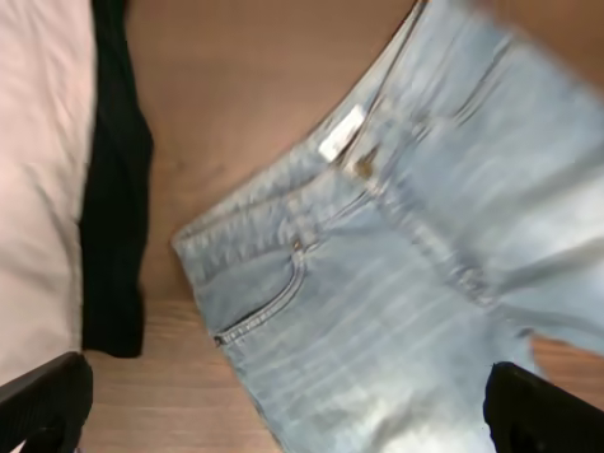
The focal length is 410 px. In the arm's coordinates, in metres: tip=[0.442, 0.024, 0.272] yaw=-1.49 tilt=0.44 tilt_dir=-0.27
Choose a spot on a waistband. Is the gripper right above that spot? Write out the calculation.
Waistband: pixel (271, 216)
Spot straight below the gripper: (240, 255)
Offset right in the picture: about 0.028 m
Offset up in the picture: about 0.035 m
Picture right, in the arm's axes = (cos(yaw), sin(yaw)) = (cos(-1.49), sin(-1.49)) = (0.081, -0.997)
Picture up, in the arm's axes = (-sin(yaw), cos(yaw)) = (0.997, 0.081)
Move = offset right * picture right + offset up * picture up = 0.028 * (0.081, -0.997) + 0.035 * (0.997, 0.081) = (0.037, -0.025) m
New position = tip + move = (0.442, 0.024) + (0.037, -0.025) = (0.479, -0.001) m
Distance to move = sqrt(0.037^2 + (-0.025)^2) = 0.045 m
Lined up (within 0.02 m)? 0.045 >= 0.02, so no
